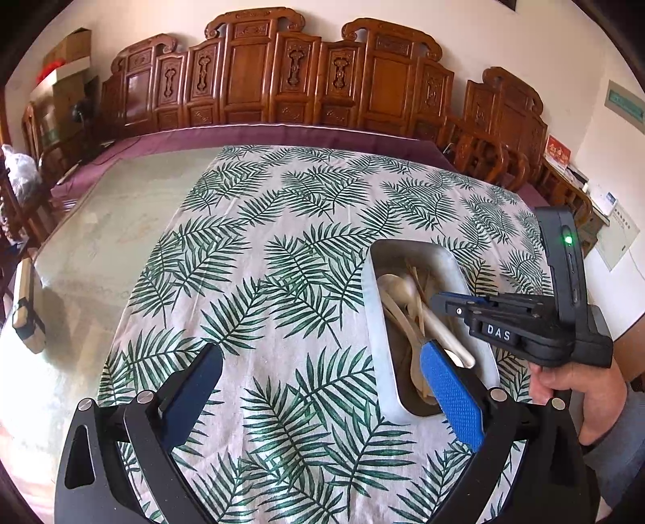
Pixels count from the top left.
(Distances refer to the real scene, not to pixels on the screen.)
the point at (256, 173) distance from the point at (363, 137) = 73.0 centimetres
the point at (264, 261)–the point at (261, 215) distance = 10.3 centimetres
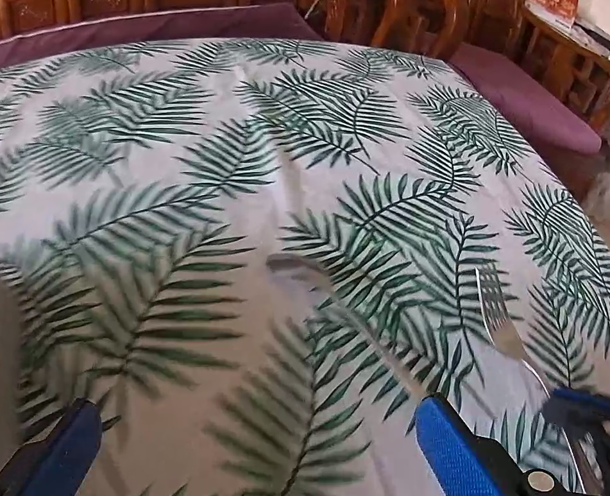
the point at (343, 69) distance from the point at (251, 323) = 38.3 centimetres
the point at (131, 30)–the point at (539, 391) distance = 99.9 centimetres
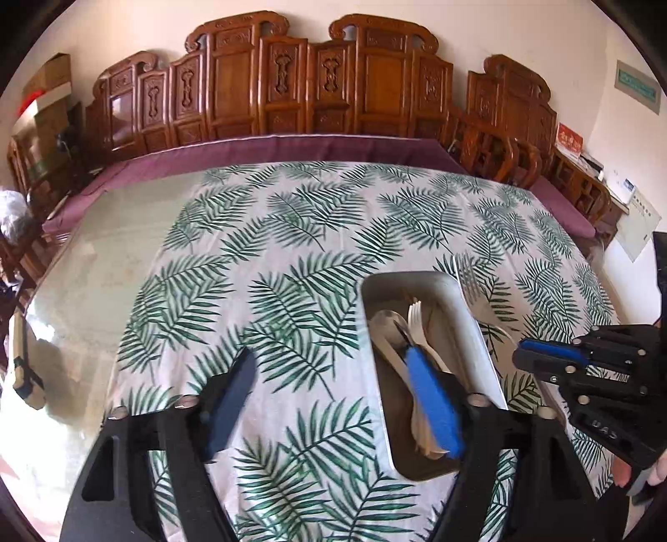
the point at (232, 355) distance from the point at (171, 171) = 91.2 centimetres
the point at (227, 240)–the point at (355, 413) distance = 30.8 centimetres
